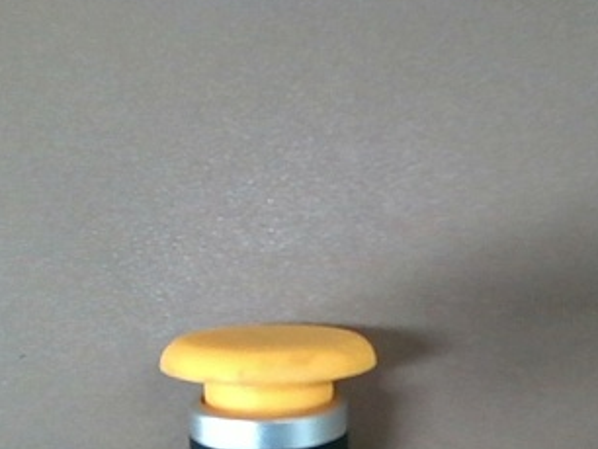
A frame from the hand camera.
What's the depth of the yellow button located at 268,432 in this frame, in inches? about 5.1 in
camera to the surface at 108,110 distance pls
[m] about 0.173 m
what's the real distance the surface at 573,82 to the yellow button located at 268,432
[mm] about 87 mm
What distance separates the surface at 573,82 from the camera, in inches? about 5.7 in
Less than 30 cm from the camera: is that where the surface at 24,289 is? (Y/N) Y
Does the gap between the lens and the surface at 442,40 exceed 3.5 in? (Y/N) Y
